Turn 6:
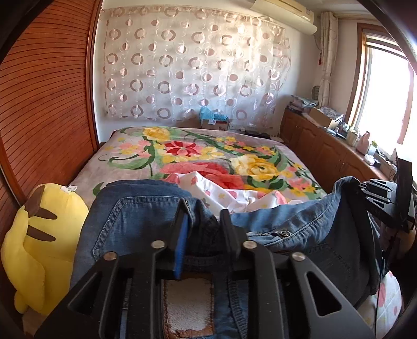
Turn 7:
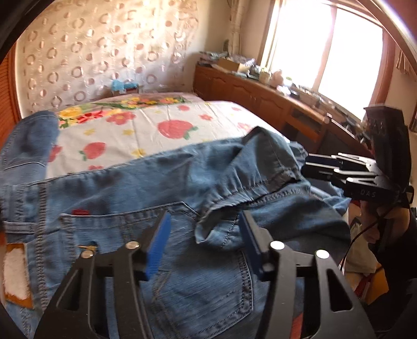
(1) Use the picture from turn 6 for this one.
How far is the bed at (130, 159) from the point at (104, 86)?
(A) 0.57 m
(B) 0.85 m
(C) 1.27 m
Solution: (C) 1.27 m
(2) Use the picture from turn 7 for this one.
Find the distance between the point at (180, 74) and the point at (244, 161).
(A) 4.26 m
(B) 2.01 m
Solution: (B) 2.01 m
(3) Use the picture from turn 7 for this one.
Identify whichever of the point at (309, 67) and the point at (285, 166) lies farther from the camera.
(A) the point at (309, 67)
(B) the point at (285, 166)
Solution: (A) the point at (309, 67)
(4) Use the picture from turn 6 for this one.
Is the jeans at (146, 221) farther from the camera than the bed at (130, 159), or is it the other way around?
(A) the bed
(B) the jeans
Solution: (A) the bed
